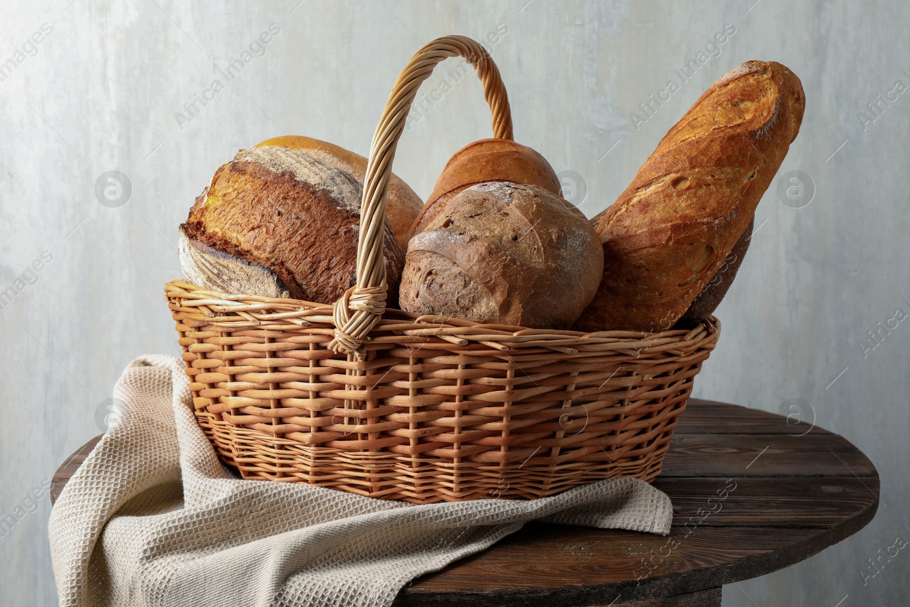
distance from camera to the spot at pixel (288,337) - 29.8 inches.
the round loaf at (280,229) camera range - 32.0 inches.
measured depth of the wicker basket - 29.0 inches.
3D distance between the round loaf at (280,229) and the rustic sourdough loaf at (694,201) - 13.6 inches.
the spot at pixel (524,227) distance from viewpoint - 30.0 inches.
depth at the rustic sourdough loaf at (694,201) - 32.7 inches.
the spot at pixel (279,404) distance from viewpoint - 31.0 inches.
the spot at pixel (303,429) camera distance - 30.8 inches.
